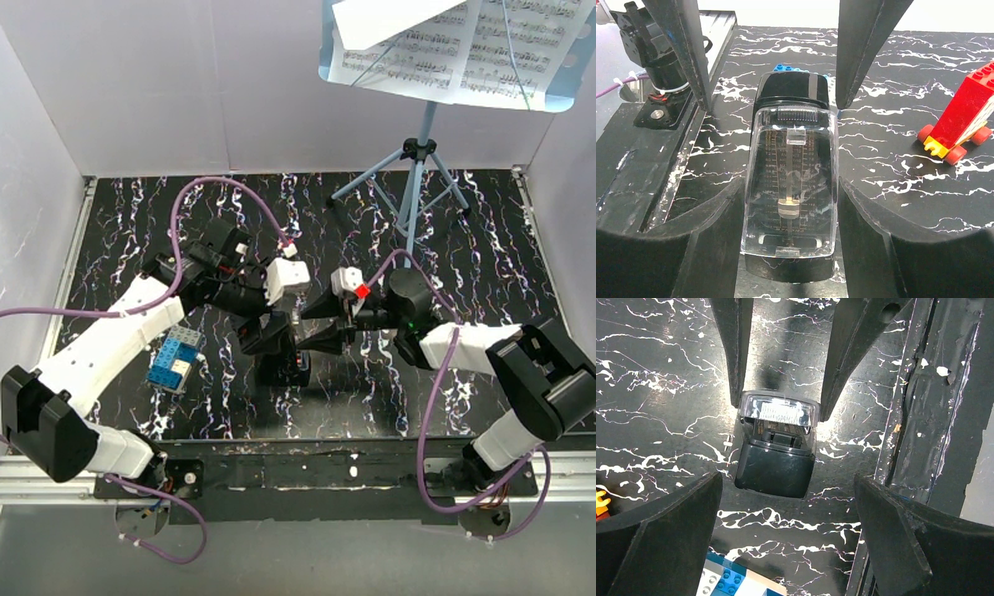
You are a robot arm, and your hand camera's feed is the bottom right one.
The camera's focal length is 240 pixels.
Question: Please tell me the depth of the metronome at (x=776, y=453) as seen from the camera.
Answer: 12.1cm

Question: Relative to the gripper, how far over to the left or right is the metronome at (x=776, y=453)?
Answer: 0.5cm left

